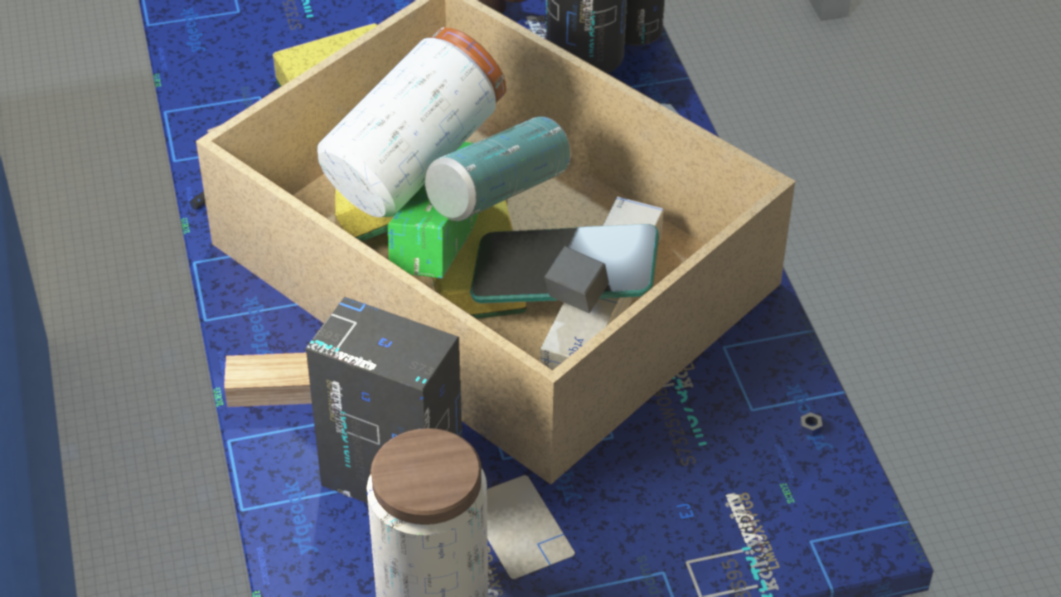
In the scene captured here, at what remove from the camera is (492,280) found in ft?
5.220

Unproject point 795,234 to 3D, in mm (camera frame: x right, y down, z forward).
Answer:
(410, -99, 2957)

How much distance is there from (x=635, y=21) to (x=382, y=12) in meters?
0.258

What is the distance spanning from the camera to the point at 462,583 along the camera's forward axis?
4.445 feet

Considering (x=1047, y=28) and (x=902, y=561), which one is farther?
(x=1047, y=28)

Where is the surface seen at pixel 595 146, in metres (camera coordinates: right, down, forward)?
(0.059, -0.137, 1.719)

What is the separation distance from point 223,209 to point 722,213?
1.405 ft

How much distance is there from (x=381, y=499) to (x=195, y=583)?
125.9 cm

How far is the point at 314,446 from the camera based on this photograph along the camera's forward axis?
1.526m

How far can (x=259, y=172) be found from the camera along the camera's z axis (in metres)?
1.672

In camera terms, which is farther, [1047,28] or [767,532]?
[1047,28]

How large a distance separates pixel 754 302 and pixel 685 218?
0.106 metres

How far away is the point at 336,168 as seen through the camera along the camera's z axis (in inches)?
61.39

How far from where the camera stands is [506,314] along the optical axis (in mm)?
1622

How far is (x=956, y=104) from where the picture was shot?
125.04 inches

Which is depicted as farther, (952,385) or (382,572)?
(952,385)

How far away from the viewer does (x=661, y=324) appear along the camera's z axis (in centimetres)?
151.1
